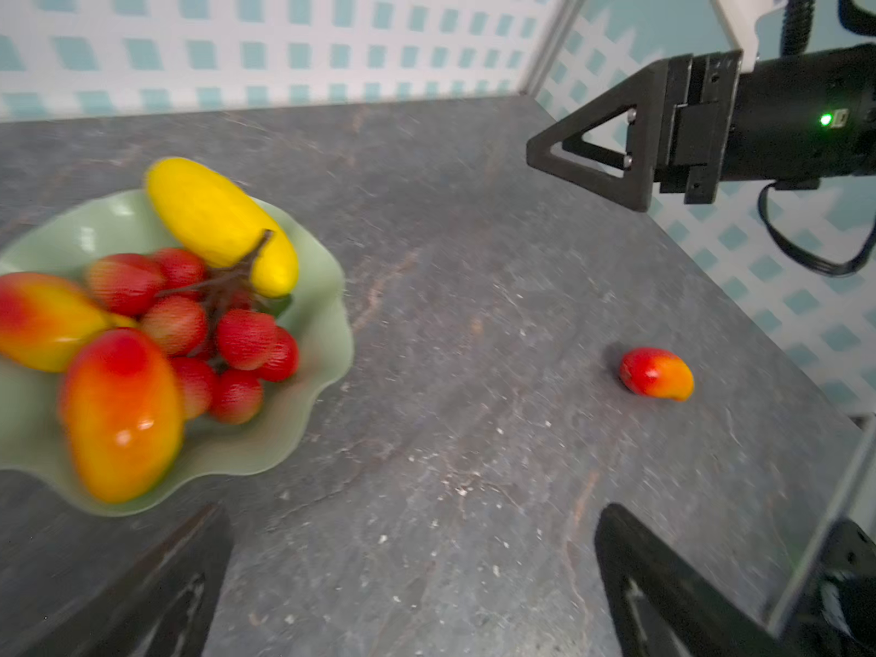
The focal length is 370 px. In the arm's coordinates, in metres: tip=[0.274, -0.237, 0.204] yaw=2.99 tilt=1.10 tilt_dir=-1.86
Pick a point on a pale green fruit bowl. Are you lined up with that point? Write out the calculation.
Pale green fruit bowl: pixel (1, 395)
Going straight down, the gripper lands at: (332, 572)
Offset right in the image: about -0.195 m
Offset up in the image: about 0.074 m
Image right, in the arm's axes = (cos(yaw), sin(yaw)) = (cos(2.99), sin(2.99)) = (-0.989, 0.151)
Image up, in the arm's axes = (-sin(yaw), cos(yaw)) = (-0.151, -0.989)
Move = offset right * image right + offset up * image up = -0.195 * (-0.989, 0.151) + 0.074 * (-0.151, -0.989) = (0.182, -0.103) m
New position = tip + move = (0.274, -0.237) + (0.182, -0.103) = (0.456, -0.340) m
Distance to move = sqrt(0.182^2 + (-0.103)^2) = 0.209 m
Lined up (within 0.02 m)? 0.209 >= 0.02, so no
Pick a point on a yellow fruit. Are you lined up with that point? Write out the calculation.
Yellow fruit: pixel (209, 213)
Going straight down, the gripper lands at: (332, 572)
Offset right in the image: about -0.115 m
Offset up in the image: about 0.193 m
Image right, in the arm's axes = (cos(yaw), sin(yaw)) = (cos(2.99), sin(2.99)) = (-0.989, 0.151)
Image up, in the arm's axes = (-sin(yaw), cos(yaw)) = (-0.151, -0.989)
Move = offset right * image right + offset up * image up = -0.115 * (-0.989, 0.151) + 0.193 * (-0.151, -0.989) = (0.085, -0.208) m
New position = tip + move = (0.274, -0.237) + (0.085, -0.208) = (0.359, -0.445) m
Distance to move = sqrt(0.085^2 + (-0.208)^2) = 0.225 m
Lined up (within 0.02 m)? 0.225 >= 0.02, so no
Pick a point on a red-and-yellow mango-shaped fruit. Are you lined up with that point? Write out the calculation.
Red-and-yellow mango-shaped fruit: pixel (118, 400)
Going straight down, the gripper lands at: (332, 572)
Offset right in the image: about -0.118 m
Offset up in the image: about 0.060 m
Image right, in the arm's axes = (cos(yaw), sin(yaw)) = (cos(2.99), sin(2.99)) = (-0.989, 0.151)
Image up, in the arm's axes = (-sin(yaw), cos(yaw)) = (-0.151, -0.989)
Move = offset right * image right + offset up * image up = -0.118 * (-0.989, 0.151) + 0.060 * (-0.151, -0.989) = (0.108, -0.077) m
New position = tip + move = (0.274, -0.237) + (0.108, -0.077) = (0.382, -0.314) m
Distance to move = sqrt(0.108^2 + (-0.077)^2) = 0.133 m
Lined up (within 0.02 m)? 0.133 >= 0.02, so no
